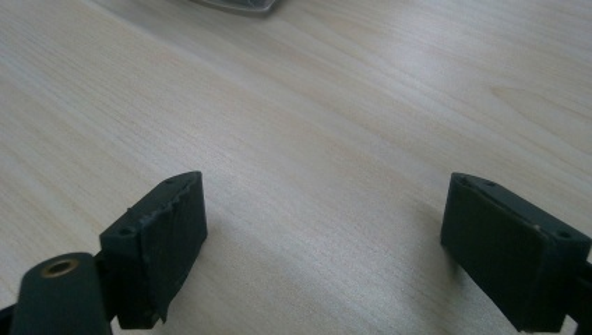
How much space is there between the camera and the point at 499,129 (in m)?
0.12

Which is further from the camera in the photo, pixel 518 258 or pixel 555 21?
pixel 555 21

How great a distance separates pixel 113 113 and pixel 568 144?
187 mm

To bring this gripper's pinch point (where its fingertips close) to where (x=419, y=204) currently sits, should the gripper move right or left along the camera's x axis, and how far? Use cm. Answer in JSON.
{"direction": "right", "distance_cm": 3.6}

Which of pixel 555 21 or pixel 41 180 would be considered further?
pixel 555 21

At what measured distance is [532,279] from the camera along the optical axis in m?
0.06

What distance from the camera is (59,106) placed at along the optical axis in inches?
5.05

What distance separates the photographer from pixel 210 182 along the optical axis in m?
0.11

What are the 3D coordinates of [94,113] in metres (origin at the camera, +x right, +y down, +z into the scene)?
(-0.084, -0.023, 0.126)

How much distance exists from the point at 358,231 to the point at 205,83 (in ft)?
0.30

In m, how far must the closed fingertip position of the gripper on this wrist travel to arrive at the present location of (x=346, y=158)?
0.02

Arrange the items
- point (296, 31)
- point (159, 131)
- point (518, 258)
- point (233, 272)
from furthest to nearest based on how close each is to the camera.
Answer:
point (296, 31)
point (159, 131)
point (233, 272)
point (518, 258)

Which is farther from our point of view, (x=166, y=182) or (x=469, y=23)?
(x=469, y=23)

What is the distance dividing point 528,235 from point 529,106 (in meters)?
0.10

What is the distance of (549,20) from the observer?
158mm

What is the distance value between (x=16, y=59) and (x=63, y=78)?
29mm

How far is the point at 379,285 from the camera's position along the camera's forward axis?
9.5 cm

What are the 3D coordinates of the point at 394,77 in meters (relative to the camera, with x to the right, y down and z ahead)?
(0.045, -0.041, 0.137)

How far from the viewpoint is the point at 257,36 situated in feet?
0.49

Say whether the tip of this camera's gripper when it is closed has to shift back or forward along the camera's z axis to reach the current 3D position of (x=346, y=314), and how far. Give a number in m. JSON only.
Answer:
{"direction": "back", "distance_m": 0.021}

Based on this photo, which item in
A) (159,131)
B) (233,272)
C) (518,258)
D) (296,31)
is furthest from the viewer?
(296,31)

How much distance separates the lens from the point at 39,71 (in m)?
0.14

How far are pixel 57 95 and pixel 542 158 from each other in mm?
203

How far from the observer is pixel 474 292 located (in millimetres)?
95

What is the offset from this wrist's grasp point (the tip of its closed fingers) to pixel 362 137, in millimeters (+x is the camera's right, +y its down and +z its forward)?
(18, -21, 9)

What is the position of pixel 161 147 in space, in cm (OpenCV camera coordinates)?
(-5.2, -0.8, 11.9)

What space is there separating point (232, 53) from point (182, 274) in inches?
4.19
